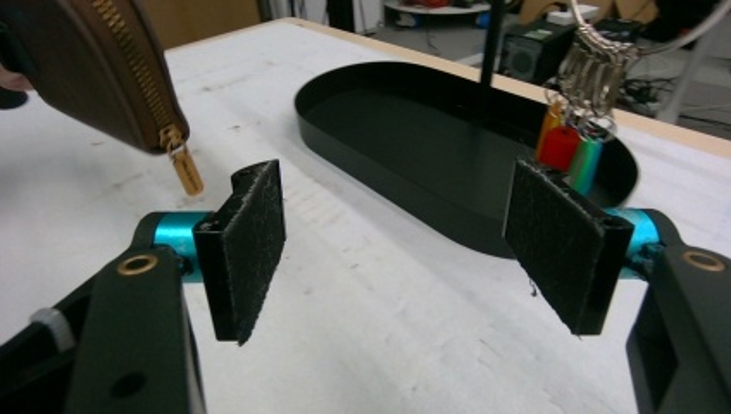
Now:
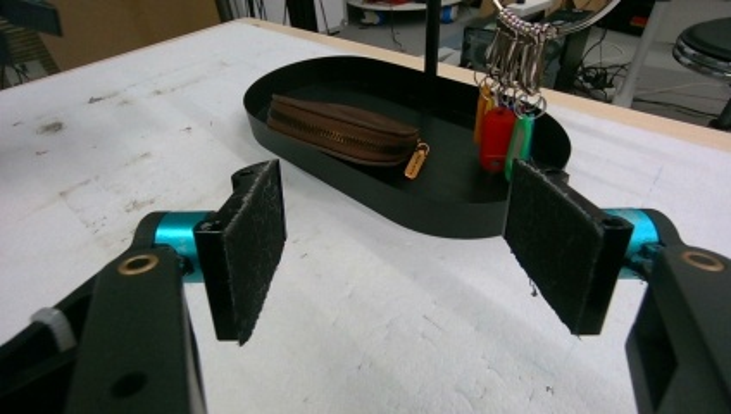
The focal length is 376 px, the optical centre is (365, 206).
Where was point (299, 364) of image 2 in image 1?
[351, 380]
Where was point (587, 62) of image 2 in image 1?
[630, 75]
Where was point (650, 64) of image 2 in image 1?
[700, 80]
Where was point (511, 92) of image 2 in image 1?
[580, 111]
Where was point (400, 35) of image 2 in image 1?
[436, 39]
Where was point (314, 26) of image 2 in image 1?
[351, 27]
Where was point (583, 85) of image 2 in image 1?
[625, 98]
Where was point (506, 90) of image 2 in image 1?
[575, 109]
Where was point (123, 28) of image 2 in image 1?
[167, 22]
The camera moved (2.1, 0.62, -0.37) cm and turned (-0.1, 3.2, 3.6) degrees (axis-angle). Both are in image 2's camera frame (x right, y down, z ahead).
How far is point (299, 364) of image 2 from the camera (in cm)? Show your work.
Match in image 1: (351, 380)
Lens distortion: small
Without the rotation = (351, 380) rotated by (0.1, -3.2, -3.6) degrees = (341, 381)
Parallax in x = 341 − 299 = 42 px
Pixels from centre = 341 − 365 = -24 px
Depth = (focal length × move right − pixels from centre × move ahead) ÷ parallax = (376 × 2.1 − (-24) × (-0.37)) ÷ 42 = (789.6 − 8.88) ÷ 42 = 780.72 ÷ 42 = 18.6 cm
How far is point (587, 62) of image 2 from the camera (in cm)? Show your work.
Match in image 1: (630, 75)
Lens distortion: small
Without the rotation = (630, 75) rotated by (0.1, -3.2, -3.6) degrees = (592, 64)
Parallax in x = 592 − 587 = 5 px, too small to triangulate
Estimated depth ≈ 194.5 cm
